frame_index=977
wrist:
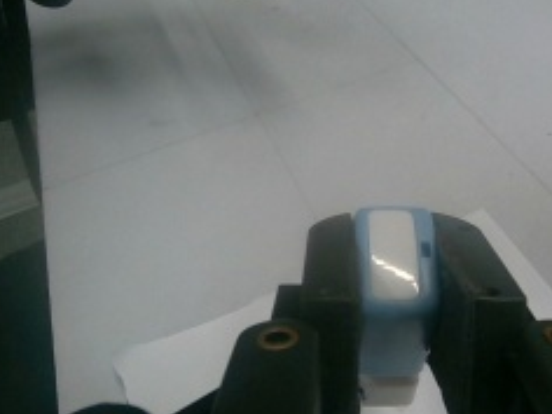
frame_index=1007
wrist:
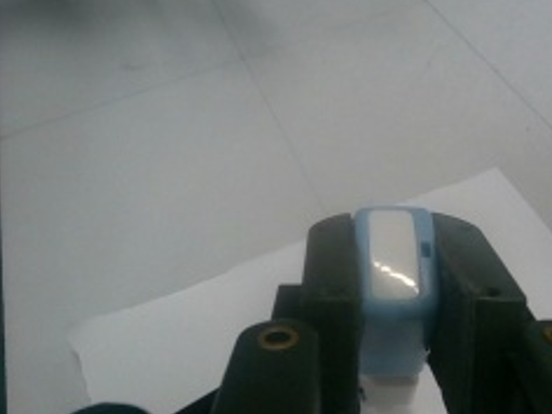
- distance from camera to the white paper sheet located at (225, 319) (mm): 157
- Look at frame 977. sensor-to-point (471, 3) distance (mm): 298
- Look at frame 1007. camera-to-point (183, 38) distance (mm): 252
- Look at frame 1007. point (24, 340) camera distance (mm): 167
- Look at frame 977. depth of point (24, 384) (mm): 259
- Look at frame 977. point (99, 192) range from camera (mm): 245
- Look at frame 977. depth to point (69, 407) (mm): 179
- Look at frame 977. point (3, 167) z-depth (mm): 1397
